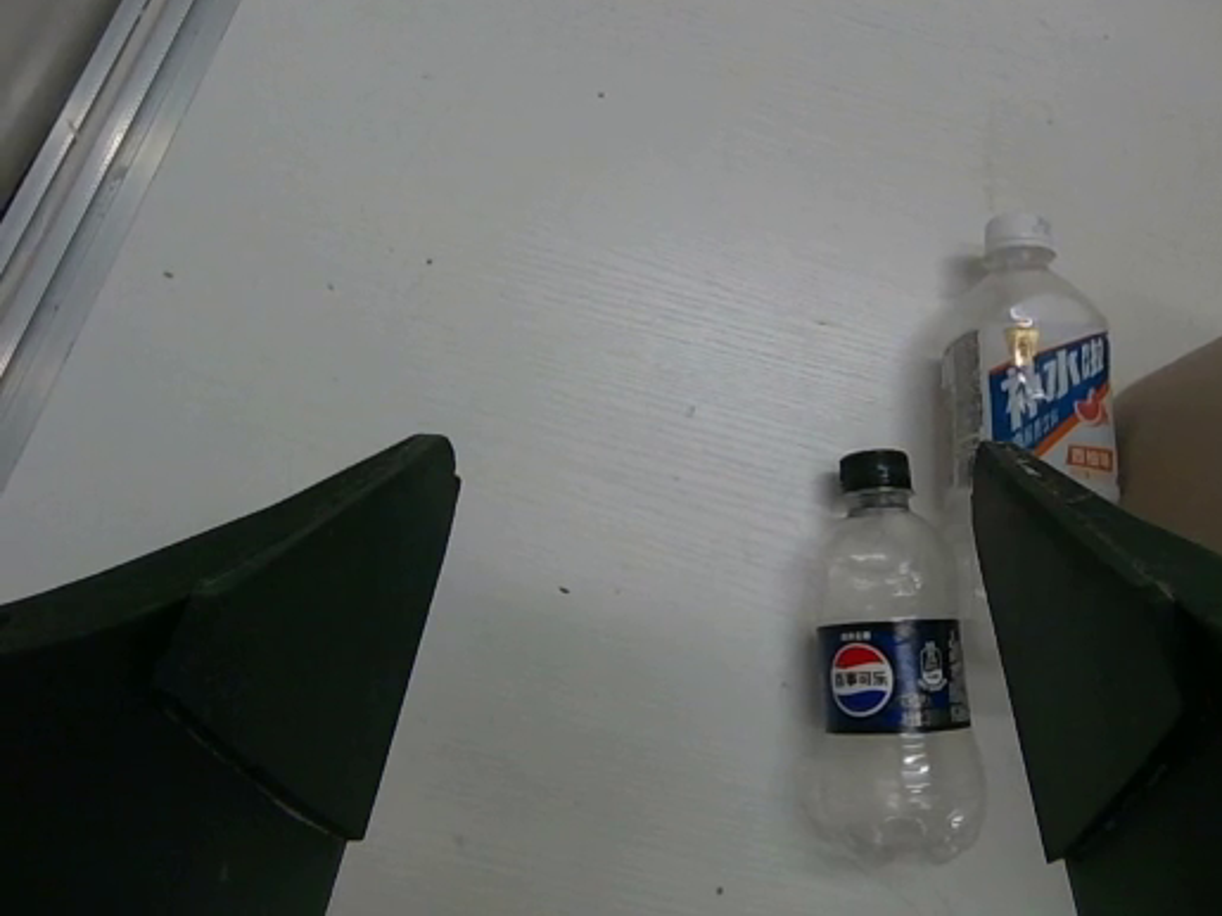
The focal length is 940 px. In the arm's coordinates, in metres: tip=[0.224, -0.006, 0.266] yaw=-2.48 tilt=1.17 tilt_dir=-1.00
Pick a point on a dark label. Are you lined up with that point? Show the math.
Dark label: at (895, 691)
Where the gripper would land if lowered straight down: (616, 558)
Gap right in the picture ≈ 0.102 m
Gap up in the picture ≈ -0.051 m
Picture right, in the arm's axes = (cos(yaw), sin(yaw)) = (cos(-2.48), sin(-2.48)) = (-0.789, -0.614)
Picture up, in the arm's axes = (-sin(yaw), cos(yaw)) = (0.614, -0.789)
Move = gap right * picture right + gap up * picture up = 0.102 * (-0.789, -0.614) + (-0.051) * (0.614, -0.789) = (-0.112, -0.022) m
New position = tip + move = (0.224, -0.006) + (-0.112, -0.022) = (0.112, -0.028) m
Length of the move = sqrt((-0.112)^2 + (-0.022)^2) = 0.114 m
Lined up (within 0.02 m)? 0.114 >= 0.02, so no
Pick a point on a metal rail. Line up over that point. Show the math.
Metal rail: at (131, 134)
Where the gripper would land if lowered straight down: (616, 558)
Gap right in the picture ≈ -0.229 m
Gap up in the picture ≈ 0.189 m
Picture right, in the arm's axes = (cos(yaw), sin(yaw)) = (cos(-2.48), sin(-2.48)) = (-0.789, -0.614)
Picture up, in the arm's axes = (-sin(yaw), cos(yaw)) = (0.614, -0.789)
Move = gap right * picture right + gap up * picture up = -0.229 * (-0.789, -0.614) + 0.189 * (0.614, -0.789) = (0.297, -0.009) m
New position = tip + move = (0.224, -0.006) + (0.297, -0.009) = (0.521, -0.015) m
Length of the move = sqrt(0.297^2 + (-0.009)^2) = 0.297 m
Lined up already (within 0.02 m)? 0.297 >= 0.02, so no
